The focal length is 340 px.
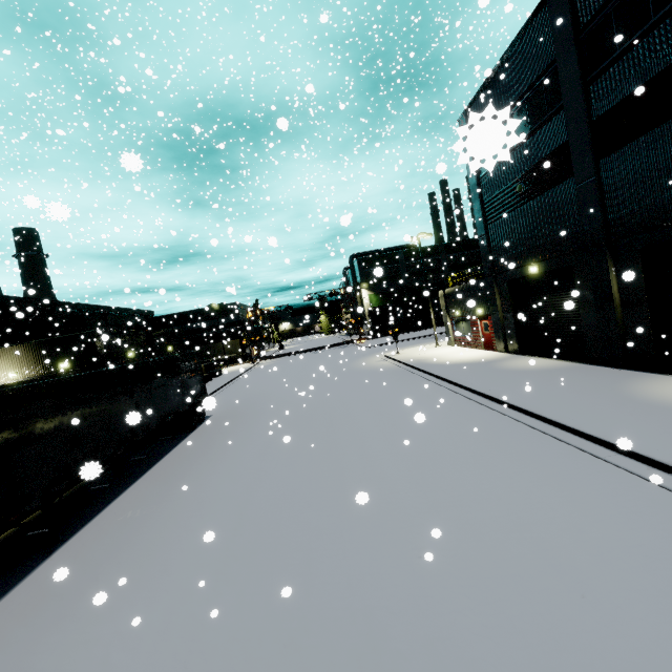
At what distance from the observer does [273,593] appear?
531 centimetres

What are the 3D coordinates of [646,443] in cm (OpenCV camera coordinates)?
(666, 231, 721)

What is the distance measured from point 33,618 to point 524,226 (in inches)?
847

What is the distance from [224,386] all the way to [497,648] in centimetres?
3028

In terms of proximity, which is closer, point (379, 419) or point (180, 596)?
point (180, 596)

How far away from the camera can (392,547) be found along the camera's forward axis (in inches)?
231

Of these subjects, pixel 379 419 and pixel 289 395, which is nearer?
pixel 379 419

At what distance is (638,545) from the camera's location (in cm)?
493

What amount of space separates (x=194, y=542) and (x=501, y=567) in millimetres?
5948

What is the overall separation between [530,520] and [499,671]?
283 cm

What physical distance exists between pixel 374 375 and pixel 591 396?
13680 mm

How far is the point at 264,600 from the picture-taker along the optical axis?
522 cm

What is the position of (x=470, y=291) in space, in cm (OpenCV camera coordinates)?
(970, -321, 2416)

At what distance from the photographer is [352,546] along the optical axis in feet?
20.0

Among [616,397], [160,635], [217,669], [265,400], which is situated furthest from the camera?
[265,400]

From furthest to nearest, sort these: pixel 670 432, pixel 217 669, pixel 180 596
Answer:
1. pixel 670 432
2. pixel 180 596
3. pixel 217 669

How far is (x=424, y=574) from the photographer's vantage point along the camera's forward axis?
16.8 feet

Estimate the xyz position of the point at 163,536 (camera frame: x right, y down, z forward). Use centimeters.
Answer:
(-393, 455, 764)

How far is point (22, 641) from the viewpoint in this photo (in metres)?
5.31

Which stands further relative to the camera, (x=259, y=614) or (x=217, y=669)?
(x=259, y=614)

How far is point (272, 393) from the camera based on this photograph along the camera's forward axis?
2364 centimetres

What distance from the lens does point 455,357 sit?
22.7 m

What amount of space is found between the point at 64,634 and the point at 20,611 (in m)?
1.58
